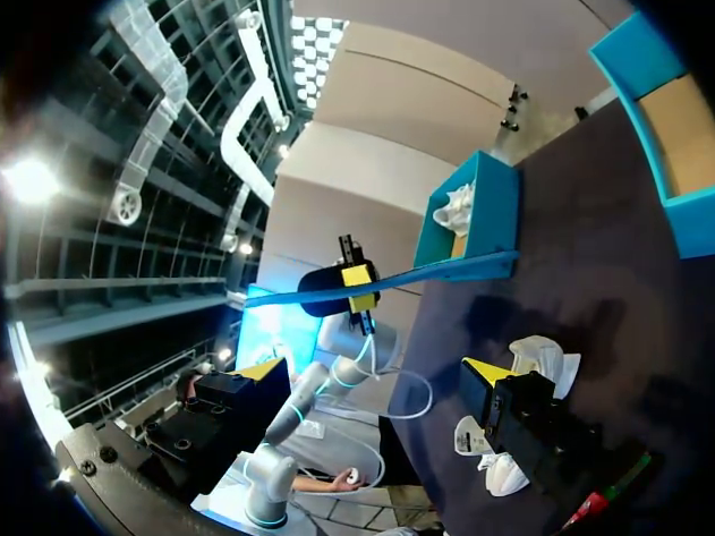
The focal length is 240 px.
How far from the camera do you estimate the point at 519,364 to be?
0.931ft

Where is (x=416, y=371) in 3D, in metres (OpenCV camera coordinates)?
(0.225, 0.402, 0.848)

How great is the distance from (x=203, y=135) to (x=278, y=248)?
3.652 metres

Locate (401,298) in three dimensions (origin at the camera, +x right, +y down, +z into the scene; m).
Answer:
(0.401, 0.278, 2.136)

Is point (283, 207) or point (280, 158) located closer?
point (283, 207)

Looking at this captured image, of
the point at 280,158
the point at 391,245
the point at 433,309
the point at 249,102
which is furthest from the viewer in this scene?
the point at 280,158

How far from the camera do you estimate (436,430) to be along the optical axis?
0.547 metres

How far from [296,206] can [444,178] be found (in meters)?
1.340

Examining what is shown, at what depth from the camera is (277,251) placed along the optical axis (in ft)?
6.706

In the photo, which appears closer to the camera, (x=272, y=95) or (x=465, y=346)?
(x=465, y=346)

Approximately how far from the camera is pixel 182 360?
457.0cm

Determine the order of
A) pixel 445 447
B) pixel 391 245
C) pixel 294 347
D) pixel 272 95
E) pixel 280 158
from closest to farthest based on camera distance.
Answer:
pixel 445 447, pixel 294 347, pixel 391 245, pixel 272 95, pixel 280 158

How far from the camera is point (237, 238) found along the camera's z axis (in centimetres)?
628.1

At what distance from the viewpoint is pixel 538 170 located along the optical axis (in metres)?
0.423

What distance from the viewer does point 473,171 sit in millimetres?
581

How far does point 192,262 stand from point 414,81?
234.31 inches

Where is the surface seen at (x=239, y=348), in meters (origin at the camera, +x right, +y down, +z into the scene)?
(-1.005, 0.664, 1.761)

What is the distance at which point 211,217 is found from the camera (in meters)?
5.305

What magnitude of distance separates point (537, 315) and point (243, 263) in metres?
7.046

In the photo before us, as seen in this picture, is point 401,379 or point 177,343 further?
point 177,343

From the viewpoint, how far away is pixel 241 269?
6.383m

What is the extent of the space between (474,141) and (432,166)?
0.550 meters

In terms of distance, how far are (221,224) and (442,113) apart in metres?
5.688
